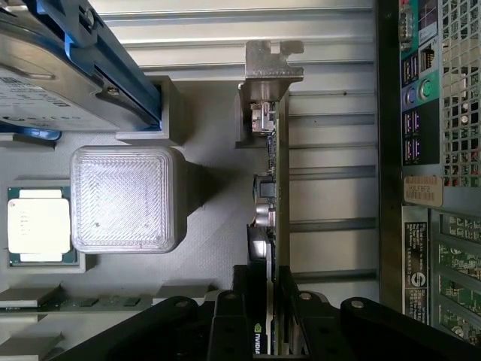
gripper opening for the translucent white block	0.03 metres
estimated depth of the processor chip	0.20 metres
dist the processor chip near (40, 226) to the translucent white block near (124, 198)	0.16 metres
